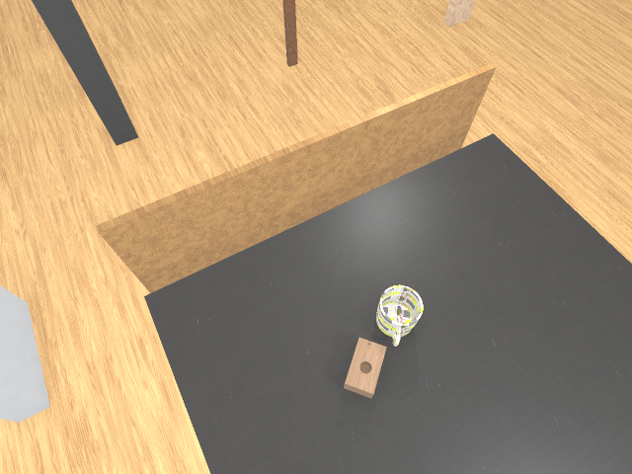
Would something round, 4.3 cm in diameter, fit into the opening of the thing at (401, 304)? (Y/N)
Y
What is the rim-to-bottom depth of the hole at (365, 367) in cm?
roughly 2.0 cm
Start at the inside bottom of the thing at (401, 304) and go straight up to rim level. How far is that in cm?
roughly 8.8 cm
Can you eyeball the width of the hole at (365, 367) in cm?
roughly 2.6 cm
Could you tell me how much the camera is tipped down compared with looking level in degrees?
roughly 59°
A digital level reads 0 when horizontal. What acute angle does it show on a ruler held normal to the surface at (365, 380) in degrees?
roughly 90°
